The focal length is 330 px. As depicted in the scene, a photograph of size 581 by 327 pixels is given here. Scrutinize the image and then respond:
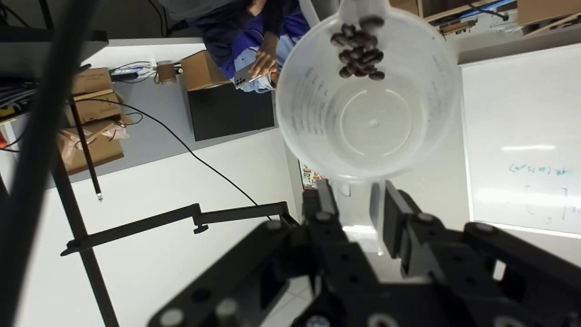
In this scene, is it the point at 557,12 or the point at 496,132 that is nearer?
the point at 557,12

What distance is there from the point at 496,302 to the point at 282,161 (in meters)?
2.80

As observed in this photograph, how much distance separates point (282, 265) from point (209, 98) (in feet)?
7.37

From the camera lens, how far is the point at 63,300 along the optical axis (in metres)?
1.84

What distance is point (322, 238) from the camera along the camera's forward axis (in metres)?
0.11

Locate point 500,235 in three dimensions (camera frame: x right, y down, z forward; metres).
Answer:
(0.073, 0.025, 0.115)

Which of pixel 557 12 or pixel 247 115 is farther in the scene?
pixel 247 115

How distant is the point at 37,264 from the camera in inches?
68.29

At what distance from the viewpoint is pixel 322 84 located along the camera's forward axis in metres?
0.18

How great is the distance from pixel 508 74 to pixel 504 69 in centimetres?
3.0

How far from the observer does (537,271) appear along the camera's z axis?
9.9 cm

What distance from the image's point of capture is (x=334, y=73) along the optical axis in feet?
0.60

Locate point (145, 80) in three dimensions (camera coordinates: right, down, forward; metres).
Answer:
(-0.871, -0.499, 2.006)

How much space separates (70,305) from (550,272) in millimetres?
2323

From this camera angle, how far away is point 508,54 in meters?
1.60

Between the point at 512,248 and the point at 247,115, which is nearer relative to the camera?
the point at 512,248

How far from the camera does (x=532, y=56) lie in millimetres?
1522
